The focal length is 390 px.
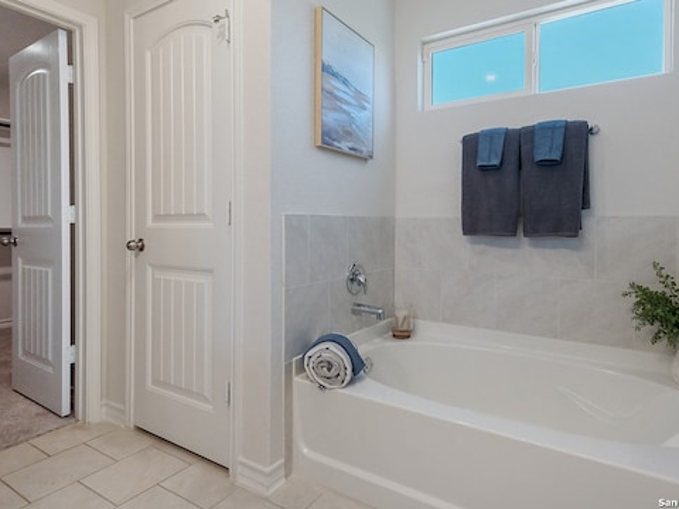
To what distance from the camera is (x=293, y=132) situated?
1664 mm

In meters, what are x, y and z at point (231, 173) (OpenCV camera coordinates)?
(-0.44, -0.34, 1.67)

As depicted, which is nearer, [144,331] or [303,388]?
[303,388]

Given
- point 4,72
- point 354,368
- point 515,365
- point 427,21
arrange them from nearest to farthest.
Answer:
point 354,368, point 515,365, point 427,21, point 4,72

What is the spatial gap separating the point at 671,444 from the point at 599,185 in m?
1.12

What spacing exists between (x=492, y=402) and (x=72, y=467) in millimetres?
1923

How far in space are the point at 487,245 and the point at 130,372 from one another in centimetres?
198

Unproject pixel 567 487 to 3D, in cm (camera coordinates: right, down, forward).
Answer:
(66, 67, 108)

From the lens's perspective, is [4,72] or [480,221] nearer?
[480,221]

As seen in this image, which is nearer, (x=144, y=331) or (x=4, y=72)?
(x=144, y=331)

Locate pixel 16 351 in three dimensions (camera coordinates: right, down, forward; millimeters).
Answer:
(-1956, 591, 2584)

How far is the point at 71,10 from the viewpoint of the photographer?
6.74 feet

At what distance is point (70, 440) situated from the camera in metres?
2.03

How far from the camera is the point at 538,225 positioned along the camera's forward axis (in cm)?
187

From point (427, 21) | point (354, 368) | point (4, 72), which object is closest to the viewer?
point (354, 368)

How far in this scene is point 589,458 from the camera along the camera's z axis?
1.04 meters

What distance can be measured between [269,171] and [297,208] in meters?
0.20

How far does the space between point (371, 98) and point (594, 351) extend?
1.74 meters

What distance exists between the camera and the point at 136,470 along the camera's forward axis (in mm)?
1774

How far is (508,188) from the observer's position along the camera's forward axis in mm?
1955

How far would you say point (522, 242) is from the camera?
201cm

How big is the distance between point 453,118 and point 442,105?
0.14 m

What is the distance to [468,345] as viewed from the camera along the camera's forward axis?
6.79ft
